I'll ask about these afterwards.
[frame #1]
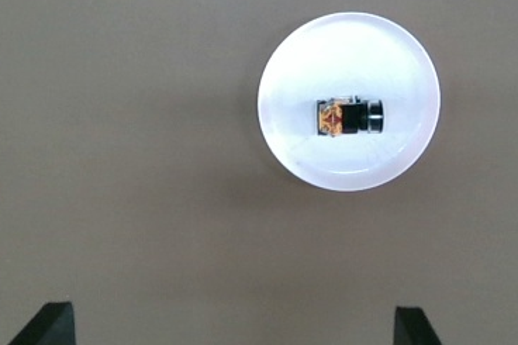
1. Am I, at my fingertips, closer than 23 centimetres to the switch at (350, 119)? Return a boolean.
False
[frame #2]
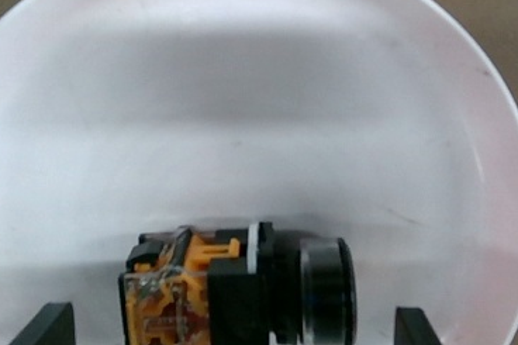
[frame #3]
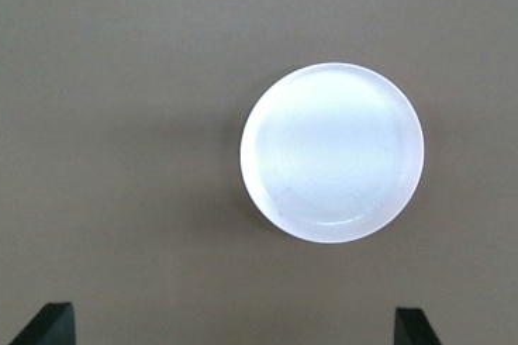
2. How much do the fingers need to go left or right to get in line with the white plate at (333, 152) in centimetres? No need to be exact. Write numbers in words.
Right: eight centimetres
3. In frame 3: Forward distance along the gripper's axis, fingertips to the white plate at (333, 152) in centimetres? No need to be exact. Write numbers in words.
Forty centimetres
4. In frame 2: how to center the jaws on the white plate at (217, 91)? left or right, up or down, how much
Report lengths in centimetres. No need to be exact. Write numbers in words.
Left: one centimetre / up: seven centimetres
